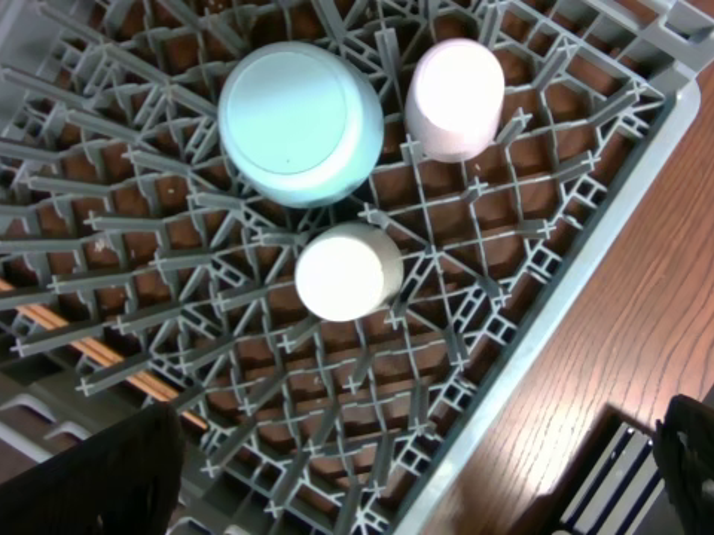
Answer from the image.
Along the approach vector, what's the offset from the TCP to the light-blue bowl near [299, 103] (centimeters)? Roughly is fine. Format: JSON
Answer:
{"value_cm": 26}
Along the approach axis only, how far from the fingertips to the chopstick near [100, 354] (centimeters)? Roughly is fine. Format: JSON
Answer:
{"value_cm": 27}
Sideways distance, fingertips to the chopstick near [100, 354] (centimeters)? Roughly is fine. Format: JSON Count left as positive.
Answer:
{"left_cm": 27}
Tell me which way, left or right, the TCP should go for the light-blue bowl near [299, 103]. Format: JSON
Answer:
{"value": "left"}
